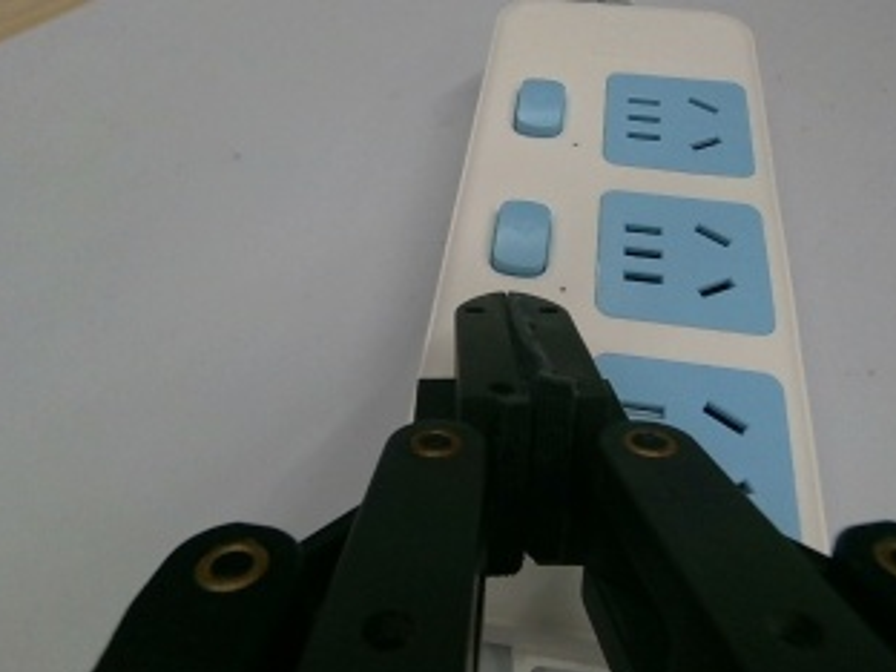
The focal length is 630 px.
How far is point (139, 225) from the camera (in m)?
0.175
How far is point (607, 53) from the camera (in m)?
0.165
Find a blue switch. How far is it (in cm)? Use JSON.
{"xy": [524, 216], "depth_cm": 13.2}
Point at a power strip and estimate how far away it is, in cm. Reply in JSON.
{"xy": [616, 211], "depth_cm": 13.6}
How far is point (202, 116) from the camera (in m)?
0.198
